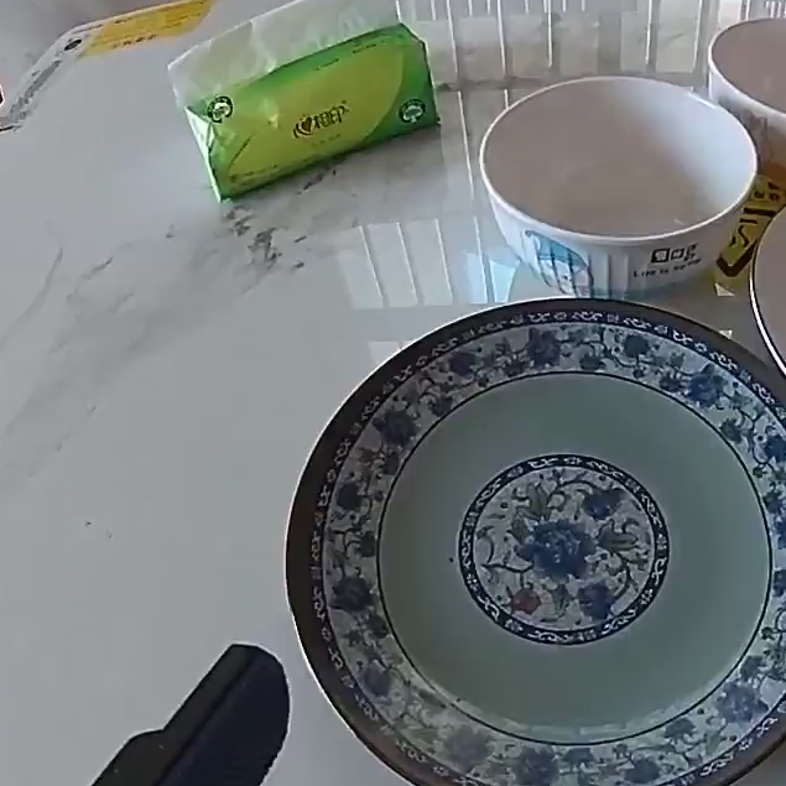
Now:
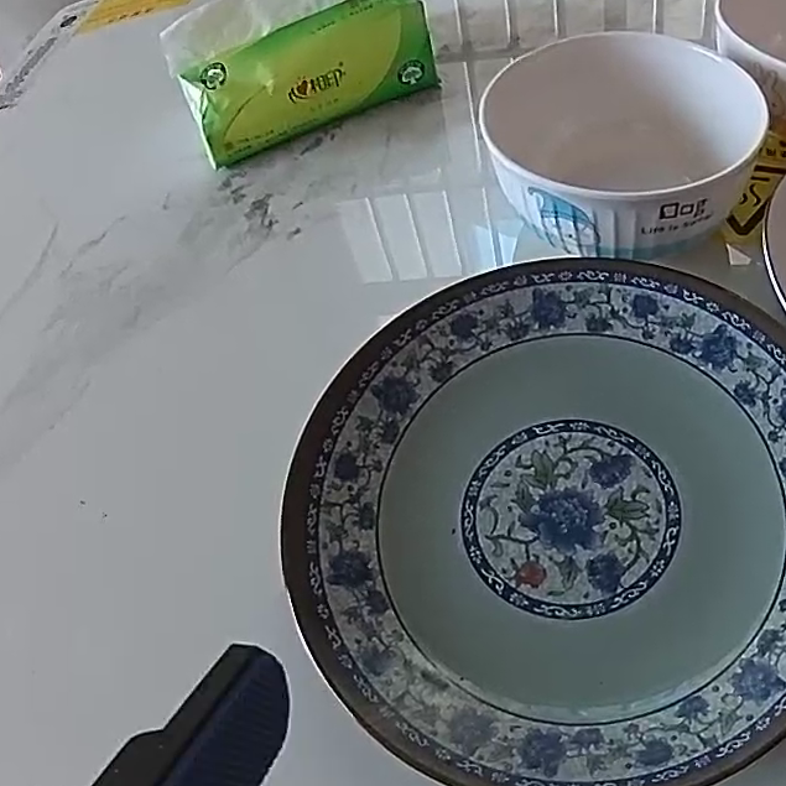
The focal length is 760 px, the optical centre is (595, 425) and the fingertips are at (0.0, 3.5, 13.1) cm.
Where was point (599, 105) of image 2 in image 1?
[594, 150]
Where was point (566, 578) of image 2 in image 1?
[559, 605]
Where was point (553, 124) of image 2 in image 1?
[550, 167]
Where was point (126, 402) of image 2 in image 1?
[133, 427]
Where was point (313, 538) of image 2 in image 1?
[317, 564]
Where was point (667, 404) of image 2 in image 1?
[657, 440]
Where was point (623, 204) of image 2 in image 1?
[616, 249]
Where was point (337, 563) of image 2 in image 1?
[339, 588]
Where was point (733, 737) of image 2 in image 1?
[717, 756]
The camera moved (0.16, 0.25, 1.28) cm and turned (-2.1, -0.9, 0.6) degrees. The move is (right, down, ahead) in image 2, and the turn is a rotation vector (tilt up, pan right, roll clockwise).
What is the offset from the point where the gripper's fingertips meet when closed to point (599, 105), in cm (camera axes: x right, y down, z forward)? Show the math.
In image 1: (594, 150)
Lens distortion: too large to triangulate
Depth by eye ≈ 32.4 cm
Right of the camera ≈ 0.2 cm
Down from the camera ≈ -14.5 cm
From the fingertips = (right, down, depth) − fingertips = (0.2, -14.5, 32.4) − (0.0, 3.5, 13.1) = (0.2, -18.0, 19.3) cm
Between the fingers? no
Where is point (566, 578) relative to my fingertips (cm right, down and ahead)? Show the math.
In image 1: (559, 605)
Lens distortion: small
Corrected for the turn = (559, 605) rotated by (2.1, 0.9, -0.6) degrees = (573, 576)
Parallax in x = 573 − 566 = 7 px, too small to triangulate
Depth by eye ≈ 24.5 cm
Right of the camera = (x − centre x) × depth ÷ focal length = (566 − 595) × 24.5 ÷ 760 = -0.9 cm
Down from the camera = (y − centre y) × depth ÷ focal length = (578 − 425) × 24.5 ÷ 760 = 4.9 cm
From the fingertips = (right, down, depth) − fingertips = (-0.9, 4.9, 24.5) − (0.0, 3.5, 13.1) = (-0.9, 1.4, 11.4) cm
Between the fingers? no
